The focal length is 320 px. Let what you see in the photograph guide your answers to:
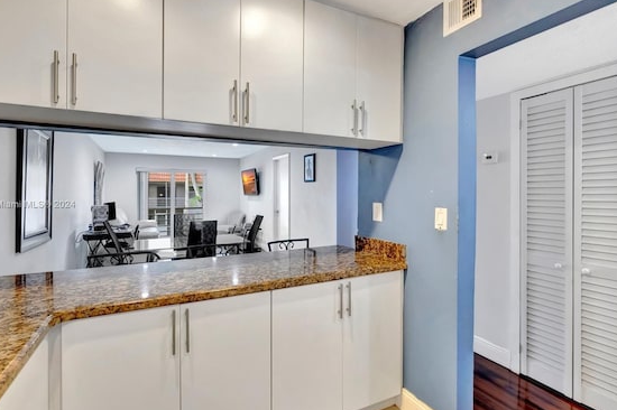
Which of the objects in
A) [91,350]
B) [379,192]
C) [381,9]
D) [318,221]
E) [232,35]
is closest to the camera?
[91,350]

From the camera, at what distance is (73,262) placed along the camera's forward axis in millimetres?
4261

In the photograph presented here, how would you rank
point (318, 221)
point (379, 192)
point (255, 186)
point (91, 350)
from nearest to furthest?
1. point (91, 350)
2. point (379, 192)
3. point (318, 221)
4. point (255, 186)

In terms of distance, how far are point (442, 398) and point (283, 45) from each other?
2.02 meters

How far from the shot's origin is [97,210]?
16.6ft

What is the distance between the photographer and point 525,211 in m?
2.49

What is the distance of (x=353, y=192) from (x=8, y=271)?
10.1 feet

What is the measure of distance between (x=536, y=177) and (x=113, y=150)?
8106mm

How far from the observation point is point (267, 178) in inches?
286

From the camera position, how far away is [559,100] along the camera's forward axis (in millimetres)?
2283

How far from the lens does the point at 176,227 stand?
5710mm

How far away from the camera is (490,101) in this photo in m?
2.71

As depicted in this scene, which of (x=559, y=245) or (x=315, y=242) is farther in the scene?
(x=315, y=242)

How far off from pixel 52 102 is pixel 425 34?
1876 millimetres

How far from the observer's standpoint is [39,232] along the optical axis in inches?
102

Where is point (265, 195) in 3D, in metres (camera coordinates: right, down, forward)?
(-1.02, -0.22, 7.47)

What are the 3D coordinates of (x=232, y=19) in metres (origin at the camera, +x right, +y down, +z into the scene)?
(-0.35, -0.86, 1.47)

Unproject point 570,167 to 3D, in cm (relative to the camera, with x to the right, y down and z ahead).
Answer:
(171, -25, 222)

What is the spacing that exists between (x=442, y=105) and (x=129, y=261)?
3.83 metres

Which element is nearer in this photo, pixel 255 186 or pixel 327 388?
pixel 327 388

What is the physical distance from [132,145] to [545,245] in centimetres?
709

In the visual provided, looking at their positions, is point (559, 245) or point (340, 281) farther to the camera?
point (559, 245)

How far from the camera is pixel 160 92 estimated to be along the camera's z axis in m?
1.33
